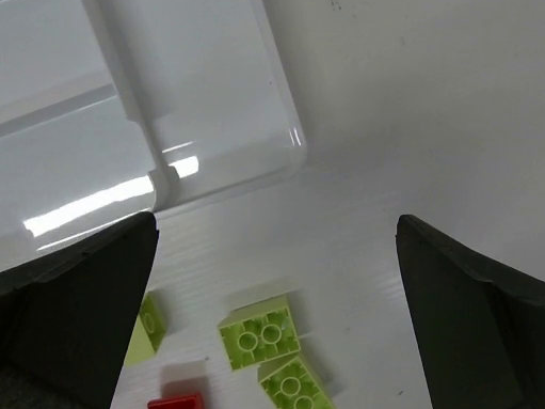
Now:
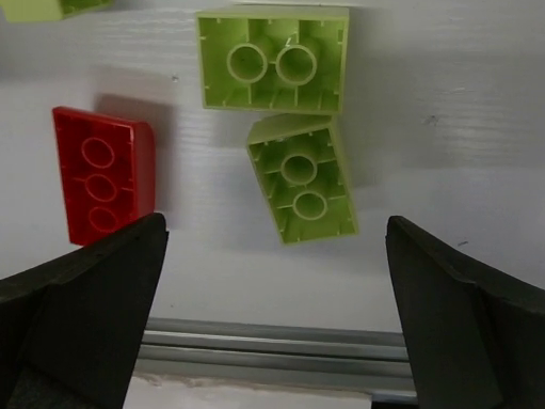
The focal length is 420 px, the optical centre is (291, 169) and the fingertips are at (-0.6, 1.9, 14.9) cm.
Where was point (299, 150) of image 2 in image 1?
[287, 375]
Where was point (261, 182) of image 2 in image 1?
[273, 401]
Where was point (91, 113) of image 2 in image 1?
[166, 398]
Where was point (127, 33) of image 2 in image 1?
[176, 343]
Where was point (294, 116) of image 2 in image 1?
[279, 359]
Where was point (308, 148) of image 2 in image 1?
[292, 373]
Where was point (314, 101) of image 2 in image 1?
[286, 348]
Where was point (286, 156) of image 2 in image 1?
[281, 381]
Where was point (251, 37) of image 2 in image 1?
[246, 329]
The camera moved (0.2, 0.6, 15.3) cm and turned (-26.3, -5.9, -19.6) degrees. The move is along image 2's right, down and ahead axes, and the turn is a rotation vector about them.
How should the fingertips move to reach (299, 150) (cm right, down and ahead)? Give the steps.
Same point in image 1: (287, 375)
Lens distortion: small, but the point shifts too little to triangulate reliably
Depth by eye ≈ 14.7 cm
Right of the camera = (x − centre x) × depth ÷ focal length = (299 − 291) × 14.7 ÷ 420 = 0.3 cm
Down from the camera = (y − centre y) × depth ÷ focal length = (150 − 169) × 14.7 ÷ 420 = -0.7 cm
From the fingertips = (right, down, depth) − fingertips = (0.3, -0.7, 14.7) − (-0.6, 1.9, 14.9) = (0.9, -2.6, -0.2) cm
If I closed now, would that point be between the fingertips? no
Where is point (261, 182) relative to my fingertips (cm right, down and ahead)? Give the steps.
Same point in image 1: (273, 401)
Lens distortion: small
Corrected for the turn = (273, 401) rotated by (26.3, 5.9, 19.6) degrees = (279, 181)
Shift in x = 279 − 261 = 18 px
Pixels from centre = 279 − 291 = -12 px
Depth = (focal length × move right − pixels from centre × move ahead) ÷ shift = (420 × 0.2 − (-12) × 15.3) ÷ 18 = (84 − (-183.6)) ÷ 18 = 267.6 ÷ 18 = 14.9 cm
Right of the camera = (x − centre x) × depth ÷ focal length = (261 − 291) × 14.9 ÷ 420 = -1.1 cm
Down from the camera = (y − centre y) × depth ÷ focal length = (182 − 169) × 14.9 ÷ 420 = 0.5 cm
From the fingertips = (right, down, depth) − fingertips = (-1.1, 0.5, 14.9) − (-0.6, 1.9, 14.9) = (-0.5, -1.4, 0.0) cm
If I closed now, would that point be between the fingertips? maybe
